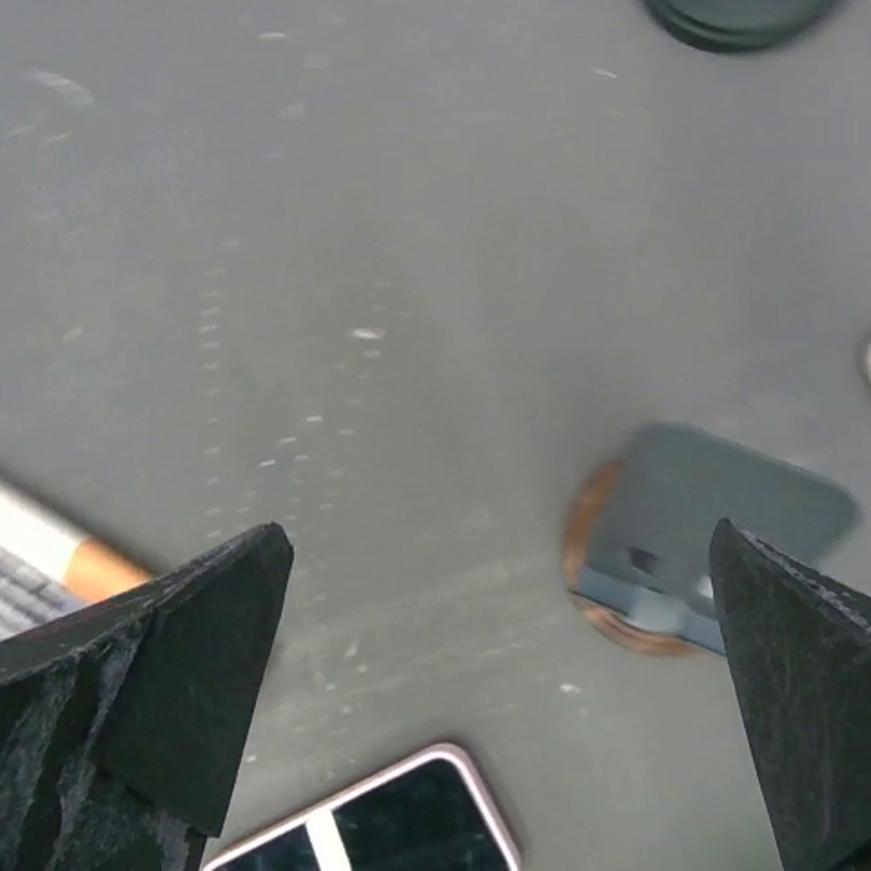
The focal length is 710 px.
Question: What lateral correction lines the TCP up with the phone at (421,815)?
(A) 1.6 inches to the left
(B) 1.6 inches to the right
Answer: (A)

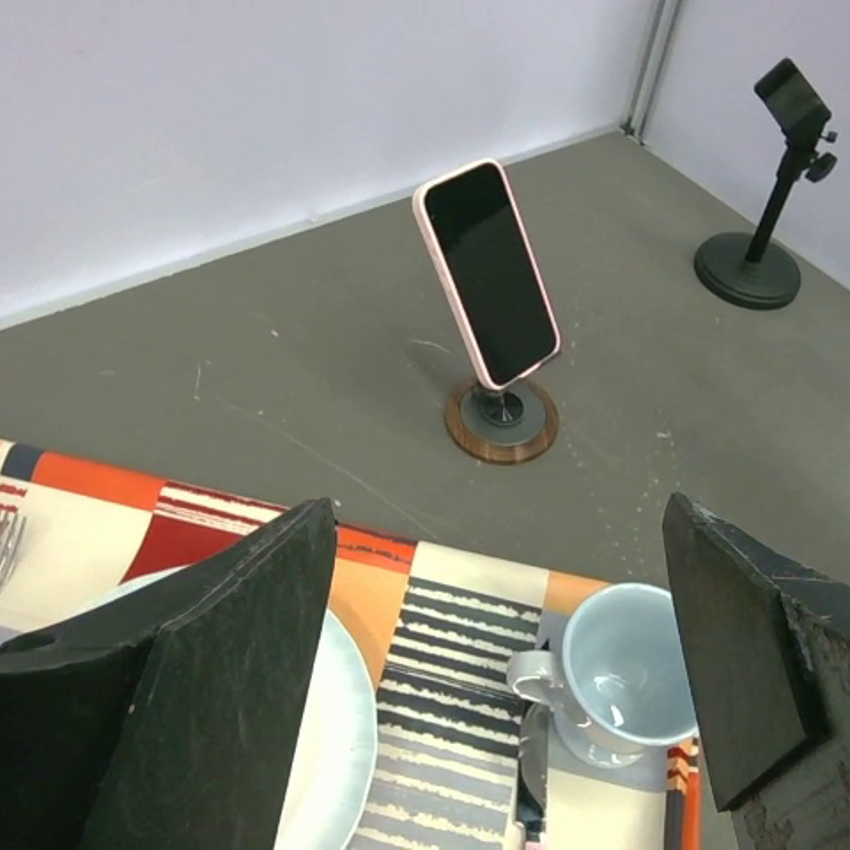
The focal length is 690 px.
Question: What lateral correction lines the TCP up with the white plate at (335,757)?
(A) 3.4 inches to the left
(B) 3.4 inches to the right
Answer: (A)

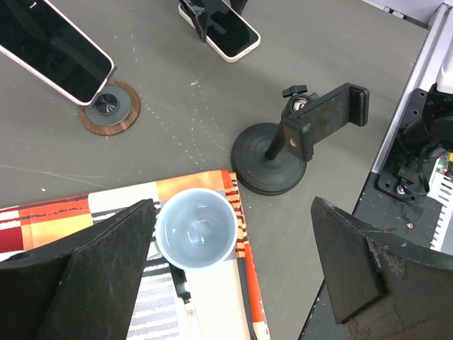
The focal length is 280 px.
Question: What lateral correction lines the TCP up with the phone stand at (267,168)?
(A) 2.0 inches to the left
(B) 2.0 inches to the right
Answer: (B)

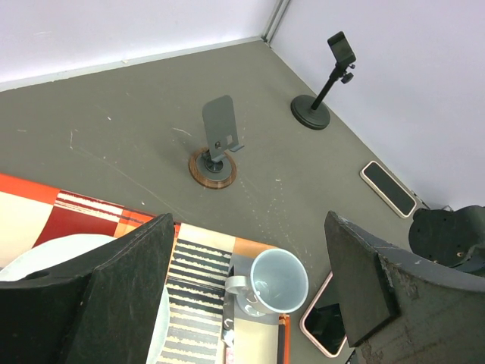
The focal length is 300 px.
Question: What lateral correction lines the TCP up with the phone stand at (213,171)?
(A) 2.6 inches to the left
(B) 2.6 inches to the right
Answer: (A)

